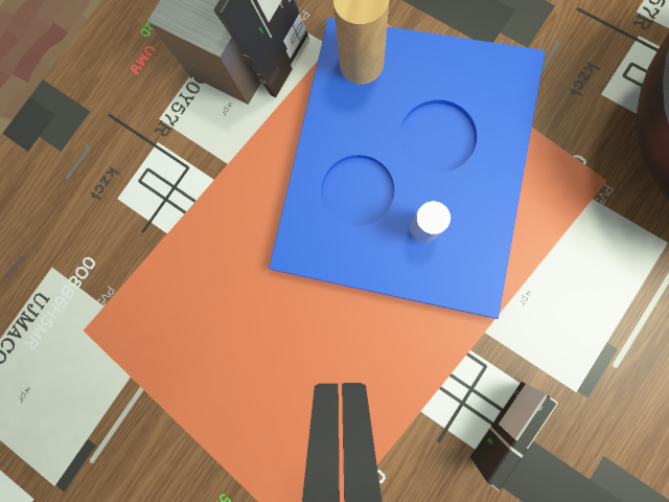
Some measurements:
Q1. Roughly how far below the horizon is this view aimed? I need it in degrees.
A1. 82

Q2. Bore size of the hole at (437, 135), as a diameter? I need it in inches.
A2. 2

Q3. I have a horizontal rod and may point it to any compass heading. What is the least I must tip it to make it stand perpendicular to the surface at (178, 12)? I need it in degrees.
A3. 90

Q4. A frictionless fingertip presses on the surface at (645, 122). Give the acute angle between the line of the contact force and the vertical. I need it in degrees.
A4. 73

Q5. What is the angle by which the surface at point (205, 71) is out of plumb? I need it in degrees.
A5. 0

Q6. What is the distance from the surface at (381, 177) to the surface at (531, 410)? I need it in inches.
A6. 6

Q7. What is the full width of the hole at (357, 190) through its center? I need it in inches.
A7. 2

